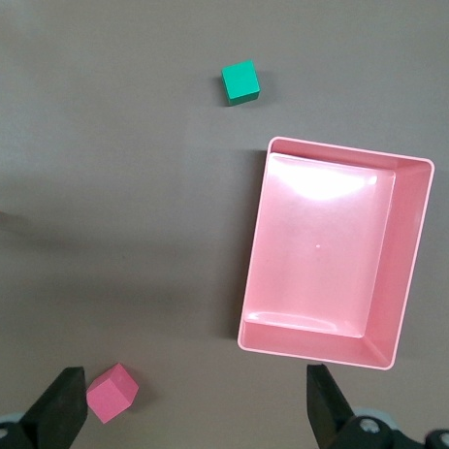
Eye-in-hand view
### Please work out how wide the pink rectangular plastic bin is. (Unit: m) Digits only.
0.251

### So how far is the pink rectangular plastic bin at x=342, y=208 from the green cube at x=240, y=77 in m? Digits only.
0.274

